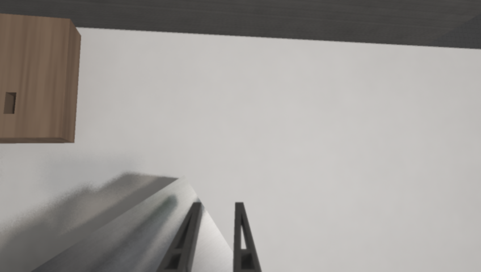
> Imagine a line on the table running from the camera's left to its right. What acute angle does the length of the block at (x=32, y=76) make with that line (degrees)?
88
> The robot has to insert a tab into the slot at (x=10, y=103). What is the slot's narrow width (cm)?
0.7
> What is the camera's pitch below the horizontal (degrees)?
74
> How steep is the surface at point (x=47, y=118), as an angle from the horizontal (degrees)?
0
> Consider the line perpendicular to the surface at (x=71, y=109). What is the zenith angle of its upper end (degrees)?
90
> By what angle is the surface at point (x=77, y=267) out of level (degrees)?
0
